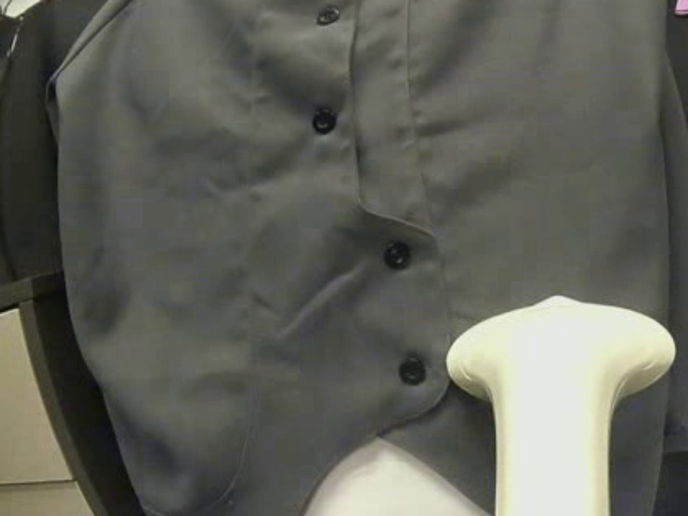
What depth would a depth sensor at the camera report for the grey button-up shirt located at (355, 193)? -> 30.8 cm
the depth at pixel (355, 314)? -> 30.5 cm
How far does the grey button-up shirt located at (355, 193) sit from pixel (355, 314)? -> 7.8 cm
